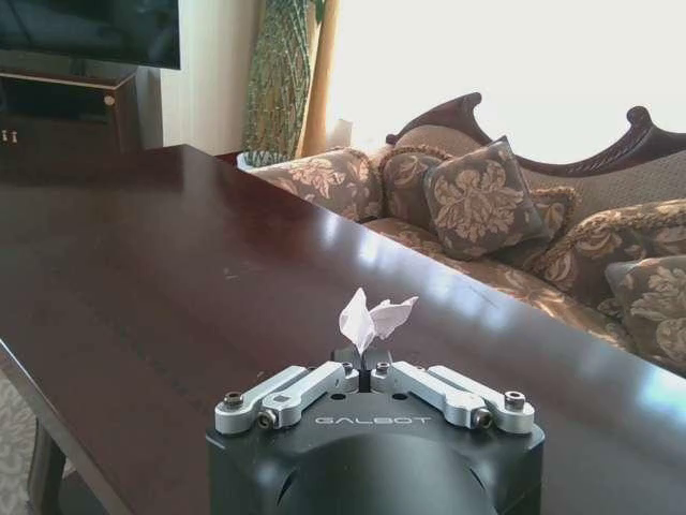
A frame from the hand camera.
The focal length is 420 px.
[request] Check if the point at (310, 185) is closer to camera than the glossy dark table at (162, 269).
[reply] No
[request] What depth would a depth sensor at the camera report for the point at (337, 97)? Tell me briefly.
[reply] 275 centimeters.
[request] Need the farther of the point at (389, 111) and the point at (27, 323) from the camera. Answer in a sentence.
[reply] The more distant is the point at (389, 111).
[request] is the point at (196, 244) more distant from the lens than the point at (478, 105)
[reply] No
